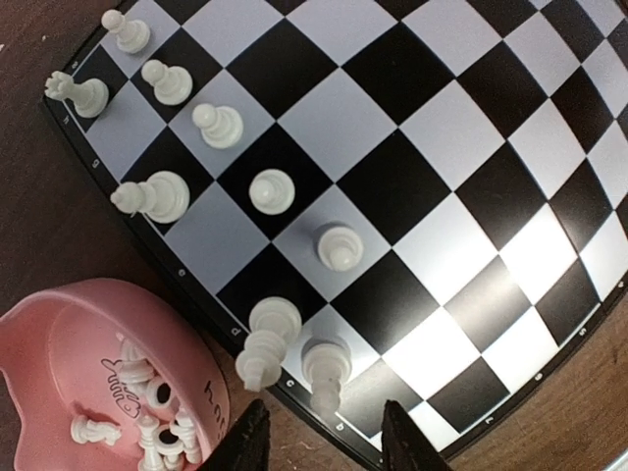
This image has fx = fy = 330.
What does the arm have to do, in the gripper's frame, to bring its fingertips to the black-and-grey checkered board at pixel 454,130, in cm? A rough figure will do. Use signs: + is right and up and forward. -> 5, 8, 6
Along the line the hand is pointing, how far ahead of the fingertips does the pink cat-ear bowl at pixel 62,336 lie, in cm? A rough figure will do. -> 4
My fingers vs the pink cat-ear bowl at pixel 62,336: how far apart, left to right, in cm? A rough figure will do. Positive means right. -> -15
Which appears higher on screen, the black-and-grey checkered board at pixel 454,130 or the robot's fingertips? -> the black-and-grey checkered board at pixel 454,130
